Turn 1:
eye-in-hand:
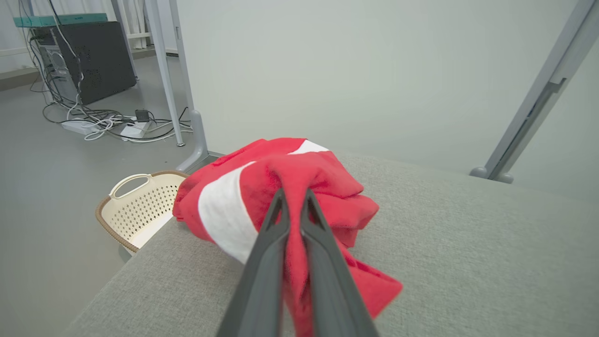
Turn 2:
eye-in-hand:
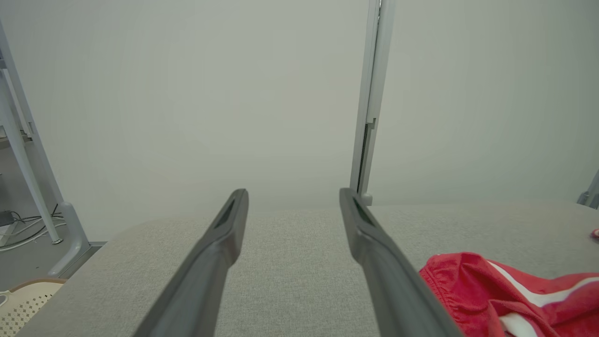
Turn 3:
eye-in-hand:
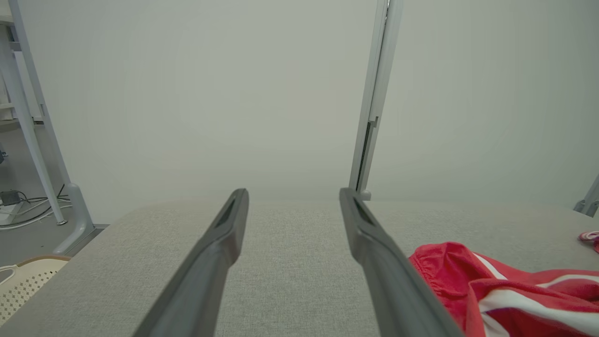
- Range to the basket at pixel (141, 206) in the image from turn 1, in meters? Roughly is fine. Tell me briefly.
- About 0.67 m.
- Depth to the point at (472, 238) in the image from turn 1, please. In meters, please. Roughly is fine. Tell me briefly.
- The depth is 0.25 m.
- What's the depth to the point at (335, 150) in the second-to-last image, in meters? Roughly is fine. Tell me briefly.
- Depth: 0.75 m.
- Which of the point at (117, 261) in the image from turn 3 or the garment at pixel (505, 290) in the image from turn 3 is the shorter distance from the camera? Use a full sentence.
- The garment at pixel (505, 290) in the image from turn 3 sits closer.
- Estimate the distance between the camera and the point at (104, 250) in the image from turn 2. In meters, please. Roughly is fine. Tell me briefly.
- Somewhere near 0.37 m.
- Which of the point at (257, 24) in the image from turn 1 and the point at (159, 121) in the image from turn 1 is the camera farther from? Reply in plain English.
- Looks like the point at (159, 121) in the image from turn 1.
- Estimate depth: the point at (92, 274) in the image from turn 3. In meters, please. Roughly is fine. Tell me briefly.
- Roughly 0.29 m.
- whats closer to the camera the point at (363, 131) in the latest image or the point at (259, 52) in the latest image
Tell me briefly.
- The point at (259, 52) in the latest image sits closer.
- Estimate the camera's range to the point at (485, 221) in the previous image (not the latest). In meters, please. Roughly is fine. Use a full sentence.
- The point at (485, 221) in the previous image (not the latest) sits about 0.42 m away.
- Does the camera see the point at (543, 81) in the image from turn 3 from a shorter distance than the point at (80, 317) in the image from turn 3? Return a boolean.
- False
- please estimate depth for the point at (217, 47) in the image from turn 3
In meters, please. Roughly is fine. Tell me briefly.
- It's 0.63 m away.
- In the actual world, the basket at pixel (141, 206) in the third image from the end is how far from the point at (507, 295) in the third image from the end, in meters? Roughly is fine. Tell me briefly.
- Straight line: 0.81 m.
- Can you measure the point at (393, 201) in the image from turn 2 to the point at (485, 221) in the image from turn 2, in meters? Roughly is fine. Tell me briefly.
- ~0.43 m
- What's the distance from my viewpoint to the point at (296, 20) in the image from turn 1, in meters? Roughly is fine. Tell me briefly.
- It's about 0.59 m away.
